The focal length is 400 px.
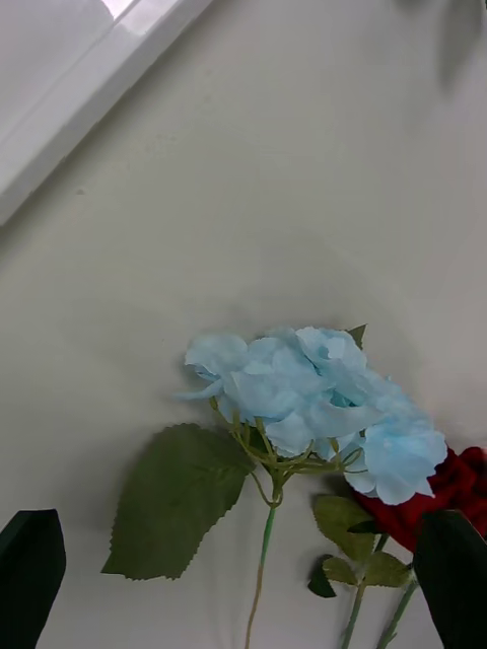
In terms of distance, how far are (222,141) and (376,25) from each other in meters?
0.118

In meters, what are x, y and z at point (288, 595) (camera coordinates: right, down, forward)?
(0.039, 0.221, 0.321)

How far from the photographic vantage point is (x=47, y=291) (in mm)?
215

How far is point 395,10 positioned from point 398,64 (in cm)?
2.8

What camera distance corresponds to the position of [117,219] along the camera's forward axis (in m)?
0.217

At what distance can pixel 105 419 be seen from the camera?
9.48 inches

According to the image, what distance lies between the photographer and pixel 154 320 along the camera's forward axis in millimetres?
236

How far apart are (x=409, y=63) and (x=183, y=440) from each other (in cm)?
27.8

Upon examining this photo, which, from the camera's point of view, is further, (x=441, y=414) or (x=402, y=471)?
(x=441, y=414)

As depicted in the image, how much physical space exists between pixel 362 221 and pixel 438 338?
115 millimetres

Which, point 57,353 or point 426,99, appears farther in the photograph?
point 426,99

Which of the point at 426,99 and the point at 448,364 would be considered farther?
the point at 448,364

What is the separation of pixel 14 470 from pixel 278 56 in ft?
0.929

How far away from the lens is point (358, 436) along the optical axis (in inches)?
7.92

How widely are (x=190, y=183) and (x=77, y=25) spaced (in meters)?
0.086

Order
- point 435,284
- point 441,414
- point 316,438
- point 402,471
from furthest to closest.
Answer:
point 441,414, point 435,284, point 402,471, point 316,438

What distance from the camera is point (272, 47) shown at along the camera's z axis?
0.220 m

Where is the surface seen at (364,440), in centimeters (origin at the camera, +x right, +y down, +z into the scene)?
(6.3, 5.9, 20.1)

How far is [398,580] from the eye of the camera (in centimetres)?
30.2

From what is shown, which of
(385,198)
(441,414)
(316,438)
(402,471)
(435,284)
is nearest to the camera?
(316,438)

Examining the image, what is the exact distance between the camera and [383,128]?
0.251 meters

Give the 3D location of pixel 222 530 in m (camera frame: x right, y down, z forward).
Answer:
(-0.013, 0.149, 0.286)

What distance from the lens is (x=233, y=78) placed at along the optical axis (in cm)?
21.8
